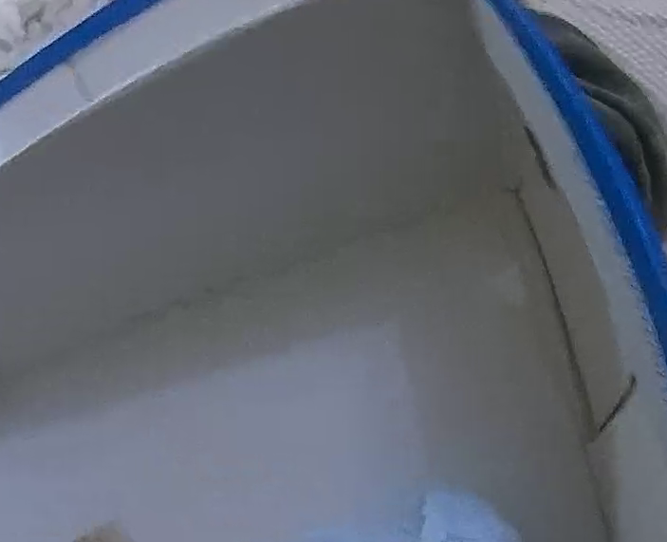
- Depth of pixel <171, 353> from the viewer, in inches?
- 10.8 inches or so.
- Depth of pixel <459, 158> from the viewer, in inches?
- 8.9 inches or so.
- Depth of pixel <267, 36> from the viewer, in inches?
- 6.7 inches or so.
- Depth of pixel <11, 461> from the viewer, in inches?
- 11.3 inches or so.
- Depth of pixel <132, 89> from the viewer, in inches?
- 6.9 inches or so.
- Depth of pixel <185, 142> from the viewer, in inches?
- 7.9 inches or so.
